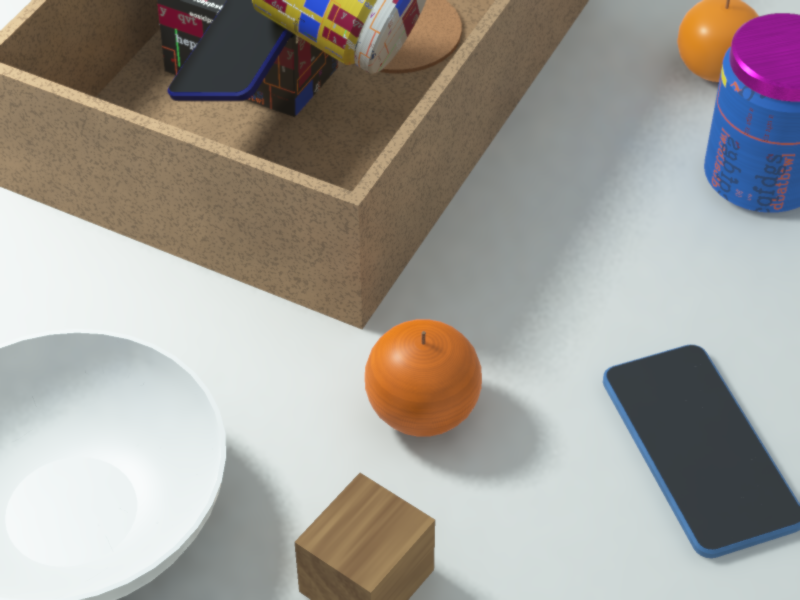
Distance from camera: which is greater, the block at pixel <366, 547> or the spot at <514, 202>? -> the spot at <514, 202>
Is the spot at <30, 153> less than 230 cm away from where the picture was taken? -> yep
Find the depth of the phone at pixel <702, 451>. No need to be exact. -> roughly 105 cm
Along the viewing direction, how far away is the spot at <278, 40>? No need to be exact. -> roughly 117 cm
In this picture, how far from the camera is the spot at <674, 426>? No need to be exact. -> roughly 106 cm
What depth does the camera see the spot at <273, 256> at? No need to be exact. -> roughly 112 cm
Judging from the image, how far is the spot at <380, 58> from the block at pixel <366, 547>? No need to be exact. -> roughly 37 cm
